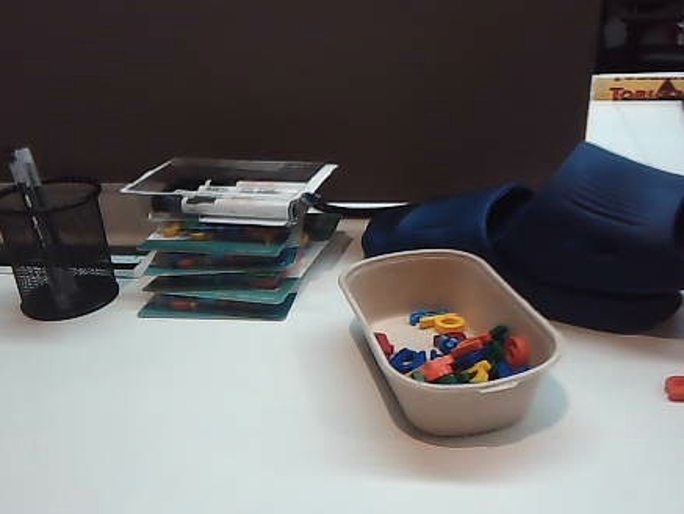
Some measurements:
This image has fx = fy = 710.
**Question:** Camera-to-surface at (287, 325) range?
**Answer:** 0.570 meters.

**Question:** nearer the camera? the surface at (645, 202) or the surface at (5, 315)
**Answer:** The surface at (645, 202).

**Question:** Does the surface at (193, 467) lie beyond 0.2 meters of the camera?
**Answer:** Yes.

**Question:** Compared to the surface at (268, 414), how much farther from the lens is the surface at (656, 118)?
**Answer:** 0.587 meters.

